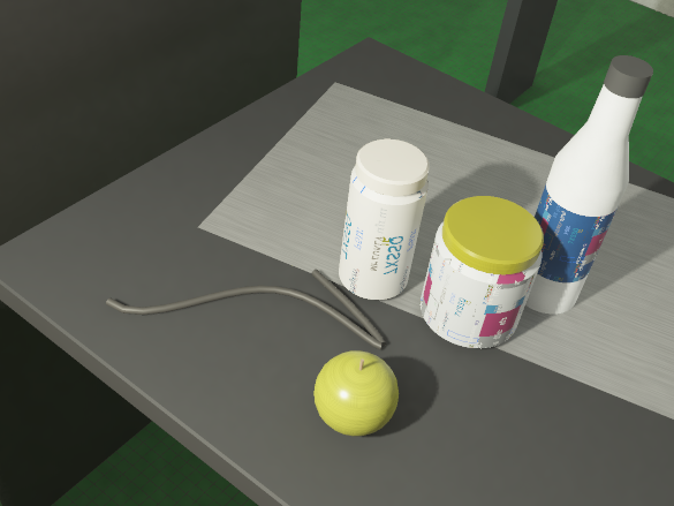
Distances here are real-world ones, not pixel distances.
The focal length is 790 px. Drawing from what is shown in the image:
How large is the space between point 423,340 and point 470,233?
108 mm

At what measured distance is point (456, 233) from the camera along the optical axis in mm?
606

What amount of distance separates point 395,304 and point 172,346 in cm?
19.1

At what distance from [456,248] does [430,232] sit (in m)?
0.16

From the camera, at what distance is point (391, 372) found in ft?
1.88

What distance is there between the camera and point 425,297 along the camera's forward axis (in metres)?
0.66

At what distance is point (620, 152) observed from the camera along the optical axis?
0.59m

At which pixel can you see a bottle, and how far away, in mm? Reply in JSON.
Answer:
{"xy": [587, 188], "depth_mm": 600}

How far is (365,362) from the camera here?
0.57 m

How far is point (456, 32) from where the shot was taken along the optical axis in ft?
7.80

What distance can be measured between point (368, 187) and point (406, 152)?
45mm

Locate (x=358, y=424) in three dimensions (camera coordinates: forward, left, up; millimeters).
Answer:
(556, -15, -121)

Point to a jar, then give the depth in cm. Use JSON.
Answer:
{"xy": [383, 218], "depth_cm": 61.7}

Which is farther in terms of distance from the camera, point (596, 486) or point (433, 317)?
point (433, 317)

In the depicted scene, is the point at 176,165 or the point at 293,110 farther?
the point at 293,110

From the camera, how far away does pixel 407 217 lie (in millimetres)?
620

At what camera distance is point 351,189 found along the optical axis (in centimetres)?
62.6

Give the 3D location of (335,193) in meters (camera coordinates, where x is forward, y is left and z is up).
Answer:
(0.789, 0.001, 0.059)
